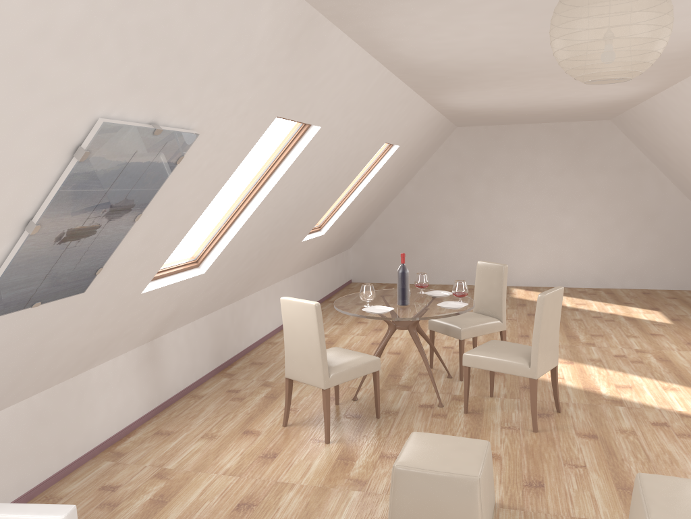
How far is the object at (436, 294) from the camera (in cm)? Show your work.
Opposite edges: (425, 293), (452, 293)
True span: about 24.0 cm
Span in pixels = 452 - 425 = 27 px
Focal length: about 600 px
Depth = focal length * true span / span in pixels = 600 * 24.0 / 27 = 533.3 cm
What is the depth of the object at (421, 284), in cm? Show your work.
Opposite edges: (422, 272), (422, 293)
True span: about 19.5 cm
Span in pixels = 293 - 272 = 21 px
Depth = focal length * true span / span in pixels = 600 * 19.5 / 21 = 557.1 cm
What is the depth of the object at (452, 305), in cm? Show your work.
Opposite edges: (437, 305), (468, 304)
True span: about 25.3 cm
Span in pixels = sqrt((468 - 437)^2 + (305 - 304)^2) = 31 px
Depth = focal length * true span / span in pixels = 600 * 25.3 / 31 = 489.7 cm
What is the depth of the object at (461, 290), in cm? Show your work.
Opposite edges: (460, 280), (460, 301)
True span: about 18.1 cm
Span in pixels = 301 - 280 = 21 px
Depth = focal length * true span / span in pixels = 600 * 18.1 / 21 = 517.1 cm
